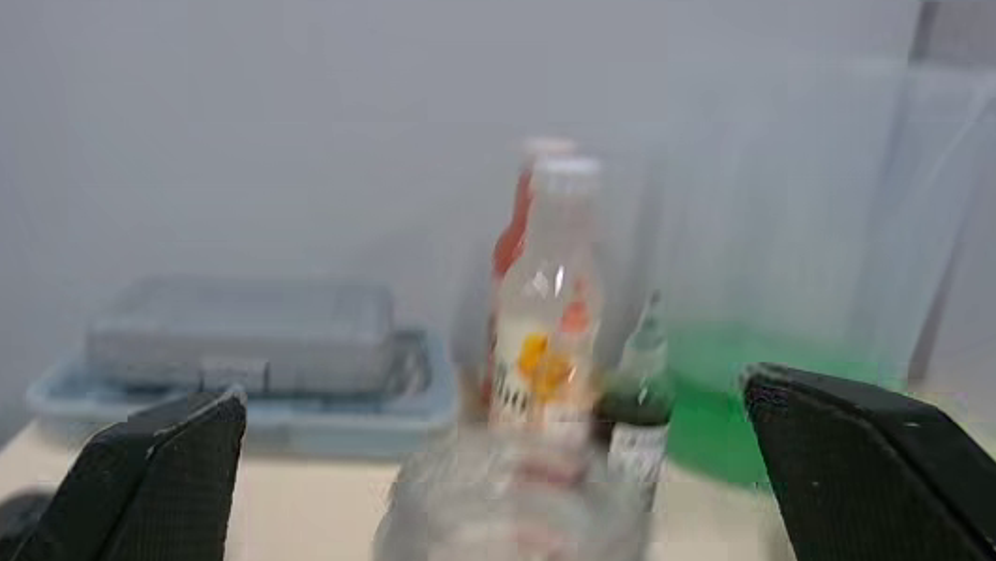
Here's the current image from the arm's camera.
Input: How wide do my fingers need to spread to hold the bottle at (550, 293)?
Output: Best guess: 5.7cm.
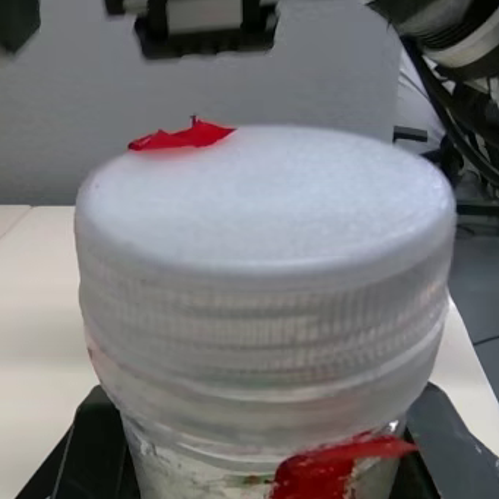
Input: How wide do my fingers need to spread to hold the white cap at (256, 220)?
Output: Best guess: 3.6cm.
